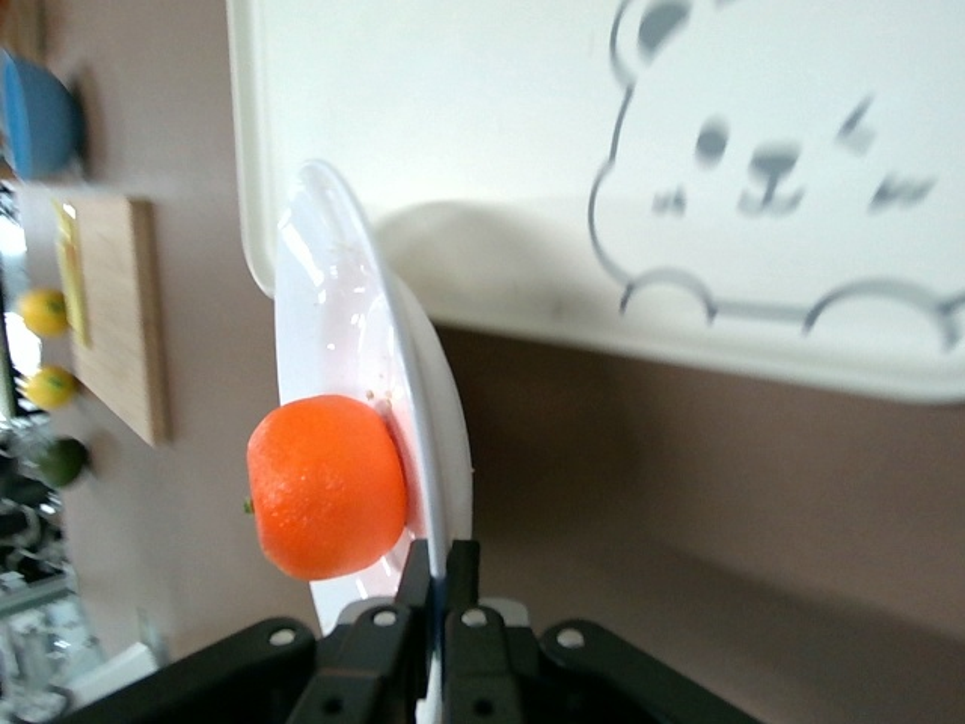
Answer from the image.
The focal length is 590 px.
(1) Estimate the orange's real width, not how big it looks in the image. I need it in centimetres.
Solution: 5.2
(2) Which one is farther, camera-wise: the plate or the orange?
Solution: orange
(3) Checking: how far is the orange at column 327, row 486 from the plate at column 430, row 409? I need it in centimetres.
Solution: 5.7
